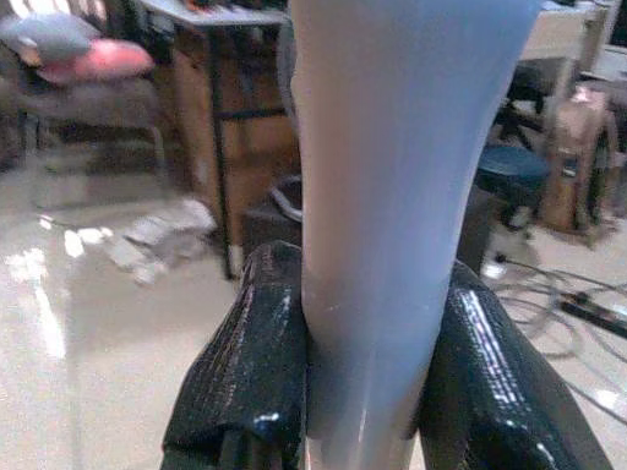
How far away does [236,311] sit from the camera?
75mm

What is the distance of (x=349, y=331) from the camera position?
0.07 m

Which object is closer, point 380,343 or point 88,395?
point 380,343

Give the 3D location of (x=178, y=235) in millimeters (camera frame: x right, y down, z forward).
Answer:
(-377, 2, 1397)

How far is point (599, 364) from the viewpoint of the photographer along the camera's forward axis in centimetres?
112.2

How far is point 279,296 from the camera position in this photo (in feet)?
0.24

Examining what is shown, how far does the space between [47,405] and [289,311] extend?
109.2cm

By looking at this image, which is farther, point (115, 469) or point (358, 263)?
point (115, 469)

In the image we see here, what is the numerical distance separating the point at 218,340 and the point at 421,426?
0.04 meters

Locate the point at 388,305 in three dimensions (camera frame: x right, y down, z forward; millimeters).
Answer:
(10, 9, 63)

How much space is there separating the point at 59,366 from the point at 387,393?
1161 millimetres

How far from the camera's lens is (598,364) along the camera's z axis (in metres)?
1.12

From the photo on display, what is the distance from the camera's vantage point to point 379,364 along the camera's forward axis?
68 mm

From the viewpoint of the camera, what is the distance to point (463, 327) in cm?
7.3

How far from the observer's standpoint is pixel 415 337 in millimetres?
69

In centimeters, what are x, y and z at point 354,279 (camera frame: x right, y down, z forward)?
(0.5, 0.6, 6.2)

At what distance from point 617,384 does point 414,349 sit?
1.23 metres

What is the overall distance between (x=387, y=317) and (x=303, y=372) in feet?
0.04

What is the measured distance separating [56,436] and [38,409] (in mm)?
84

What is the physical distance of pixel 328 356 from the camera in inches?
2.73

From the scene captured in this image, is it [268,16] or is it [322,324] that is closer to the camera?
[322,324]
